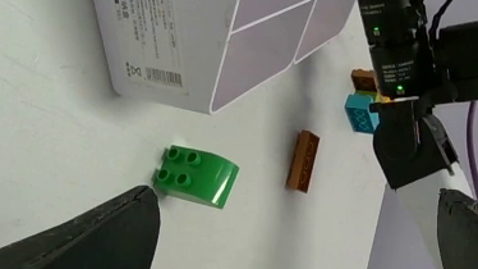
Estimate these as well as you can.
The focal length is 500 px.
Keeping the green lego located at (193, 176) visible while masking the brown lego located at (299, 177), from which side of the image should a card slide in: right or left?
A. right
B. left
Answer: A.
If you sort the brown lego located at (299, 177) and the green lego located at (193, 176) by x ascending, which is at index 0, the green lego located at (193, 176) or the brown lego located at (299, 177)?
A. the green lego
B. the brown lego
Answer: A.
